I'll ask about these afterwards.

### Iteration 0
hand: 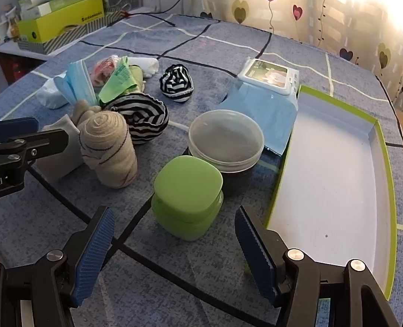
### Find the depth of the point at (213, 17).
23.9in

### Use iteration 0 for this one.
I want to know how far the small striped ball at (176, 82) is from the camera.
12.8in


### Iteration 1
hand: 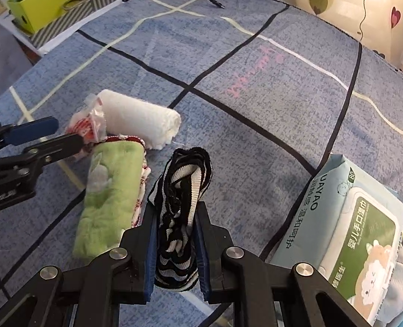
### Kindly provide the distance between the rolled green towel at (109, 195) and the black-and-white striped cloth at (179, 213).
3.3in

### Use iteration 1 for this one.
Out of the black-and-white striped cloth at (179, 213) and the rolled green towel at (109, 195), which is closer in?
the black-and-white striped cloth

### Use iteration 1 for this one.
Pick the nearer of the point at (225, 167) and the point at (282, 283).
the point at (282, 283)

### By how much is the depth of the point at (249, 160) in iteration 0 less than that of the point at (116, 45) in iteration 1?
4.1in

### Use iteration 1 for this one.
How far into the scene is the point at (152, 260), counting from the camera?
3.2in

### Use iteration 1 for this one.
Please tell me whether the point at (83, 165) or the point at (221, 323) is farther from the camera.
the point at (83, 165)

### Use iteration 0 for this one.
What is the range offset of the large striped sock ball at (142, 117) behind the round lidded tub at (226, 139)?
1.8in

